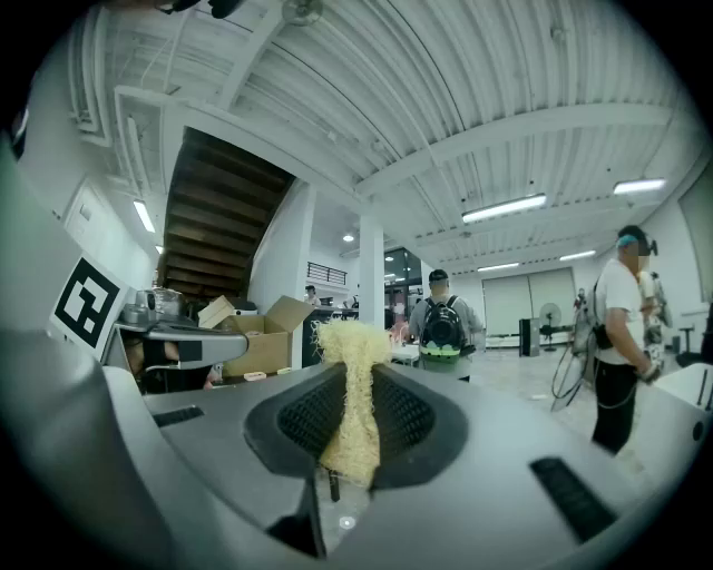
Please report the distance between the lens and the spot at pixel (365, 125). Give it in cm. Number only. 118.2
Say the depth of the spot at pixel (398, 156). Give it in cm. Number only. 151.9
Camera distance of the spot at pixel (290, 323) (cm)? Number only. 113.0
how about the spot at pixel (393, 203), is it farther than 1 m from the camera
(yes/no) yes
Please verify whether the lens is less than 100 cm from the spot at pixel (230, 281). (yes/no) no
